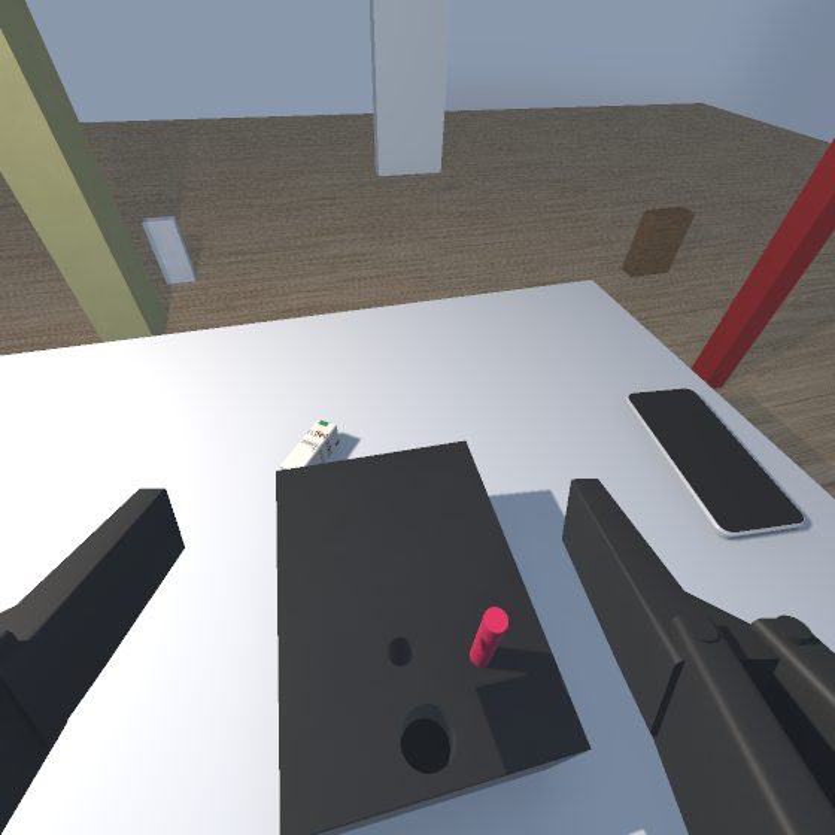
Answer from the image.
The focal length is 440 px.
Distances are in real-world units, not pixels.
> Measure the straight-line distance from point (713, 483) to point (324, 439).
31 cm
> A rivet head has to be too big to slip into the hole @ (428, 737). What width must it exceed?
2 cm
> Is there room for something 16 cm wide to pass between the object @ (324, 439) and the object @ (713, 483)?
yes
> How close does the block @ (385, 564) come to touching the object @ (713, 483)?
18 cm
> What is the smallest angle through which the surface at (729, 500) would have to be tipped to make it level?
0°
